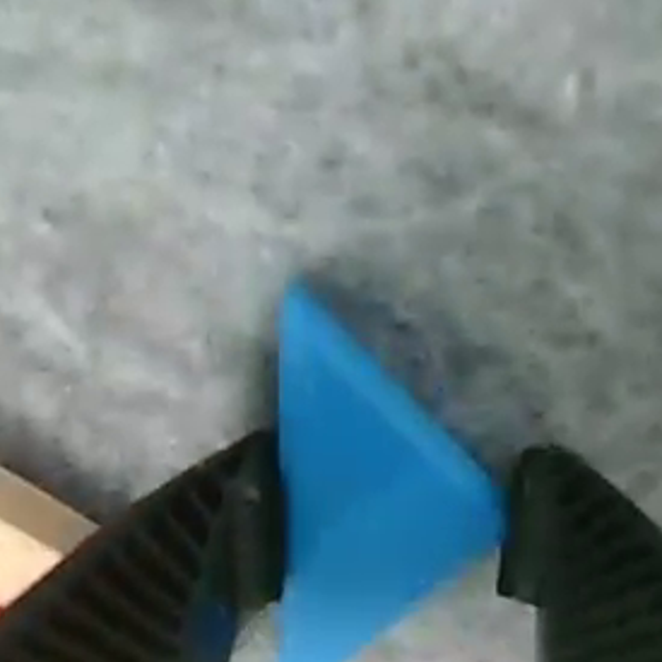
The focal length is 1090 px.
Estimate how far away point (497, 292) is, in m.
0.114
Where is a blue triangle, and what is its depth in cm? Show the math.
Position in the image: (364, 494)
Edges: (284, 494), (498, 496)
Size in pixels = √((498 - 284)² + (496 - 494)²) = 214 px
Physical size ≈ 2.3 cm
Distance from the camera = focal length · physical size / size in pixels = 1090 · 2.3 / 214 = 11.7 cm
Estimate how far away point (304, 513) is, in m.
0.115
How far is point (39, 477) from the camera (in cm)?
12.1
